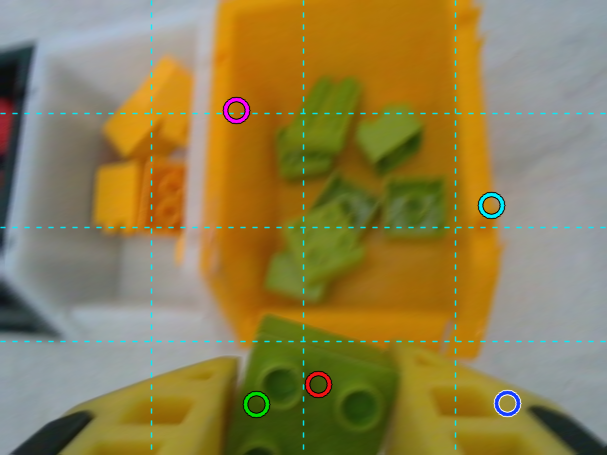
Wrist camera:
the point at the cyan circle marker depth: 14 centimetres
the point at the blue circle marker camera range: 6 centimetres
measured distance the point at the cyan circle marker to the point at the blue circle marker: 9 centimetres
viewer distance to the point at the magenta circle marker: 18 centimetres
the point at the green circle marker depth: 8 centimetres
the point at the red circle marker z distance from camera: 8 centimetres
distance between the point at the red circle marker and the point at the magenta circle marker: 14 centimetres
